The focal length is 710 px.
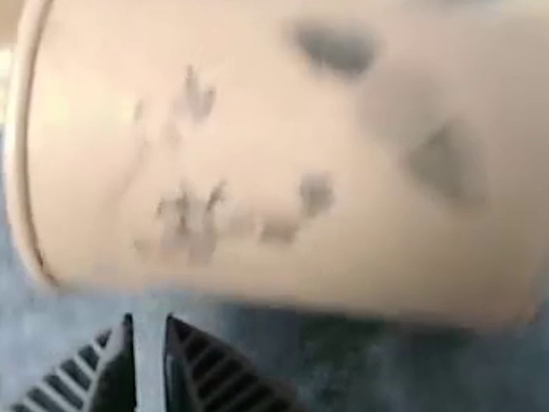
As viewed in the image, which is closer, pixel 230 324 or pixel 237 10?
pixel 237 10

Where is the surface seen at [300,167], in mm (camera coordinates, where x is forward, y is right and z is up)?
(99, 4, 5)

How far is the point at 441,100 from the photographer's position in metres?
0.10

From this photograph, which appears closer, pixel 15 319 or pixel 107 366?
pixel 107 366

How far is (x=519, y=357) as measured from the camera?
0.481 ft

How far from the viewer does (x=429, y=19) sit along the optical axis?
10.7 centimetres

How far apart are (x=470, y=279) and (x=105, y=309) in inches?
3.47

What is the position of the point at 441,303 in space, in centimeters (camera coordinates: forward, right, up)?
(10.9, 2.5, -1.4)

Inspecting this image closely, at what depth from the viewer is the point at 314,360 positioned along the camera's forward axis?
152 mm

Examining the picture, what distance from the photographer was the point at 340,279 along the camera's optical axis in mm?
107

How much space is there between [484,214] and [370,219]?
1.5 cm

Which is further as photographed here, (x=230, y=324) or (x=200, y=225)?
(x=230, y=324)

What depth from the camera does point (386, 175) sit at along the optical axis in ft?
0.33

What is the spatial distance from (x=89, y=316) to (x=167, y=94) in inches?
3.18

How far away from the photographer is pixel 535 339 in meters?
0.15

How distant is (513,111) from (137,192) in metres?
0.05

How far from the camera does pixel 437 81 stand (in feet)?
0.33

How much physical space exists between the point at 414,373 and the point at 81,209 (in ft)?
0.26

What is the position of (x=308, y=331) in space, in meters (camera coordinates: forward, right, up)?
(0.154, 0.007, -0.027)

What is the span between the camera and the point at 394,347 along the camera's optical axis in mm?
150
